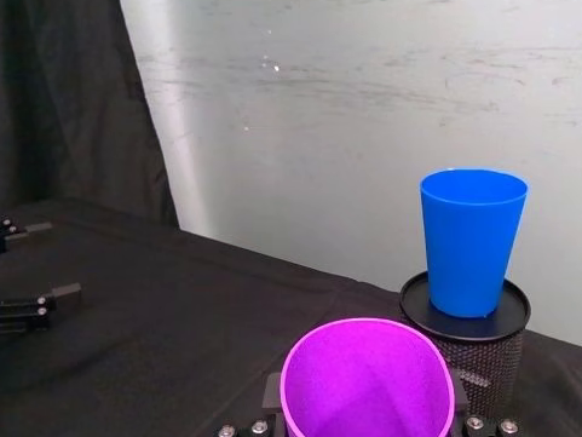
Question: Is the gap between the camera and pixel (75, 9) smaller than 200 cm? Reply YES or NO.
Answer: YES.

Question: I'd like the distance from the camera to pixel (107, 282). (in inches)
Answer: 22.2 in.

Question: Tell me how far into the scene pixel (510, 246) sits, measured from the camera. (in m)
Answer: 0.274 m.

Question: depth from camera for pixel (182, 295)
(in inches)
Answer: 20.7 in.

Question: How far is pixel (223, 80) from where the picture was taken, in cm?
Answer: 91.8 cm.

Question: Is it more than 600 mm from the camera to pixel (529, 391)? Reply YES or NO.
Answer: NO.

